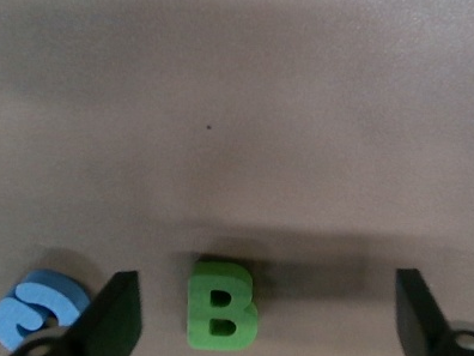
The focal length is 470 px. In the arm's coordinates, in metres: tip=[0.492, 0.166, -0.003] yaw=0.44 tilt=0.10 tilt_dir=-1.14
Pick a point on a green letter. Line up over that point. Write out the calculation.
Green letter: at (222, 317)
Going straight down, the gripper lands at: (268, 275)
Gap right in the image ≈ -0.016 m
Gap up in the image ≈ -0.011 m
Image right, in the arm's axes = (cos(yaw), sin(yaw)) = (cos(0.44), sin(0.44)) = (0.905, 0.426)
Image up, in the arm's axes = (-sin(yaw), cos(yaw)) = (-0.426, 0.905)
Move = gap right × image right + gap up × image up = -0.016 × (0.905, 0.426) + (-0.011) × (-0.426, 0.905) = (-0.010, -0.017) m
New position = tip + move = (0.492, 0.166) + (-0.010, -0.017) = (0.482, 0.149) m
Length of the move = √((-0.010)² + (-0.017)²) = 0.01972 m
Lined up before moving (within 0.02 m)? 0.01972 < 0.02, so yes
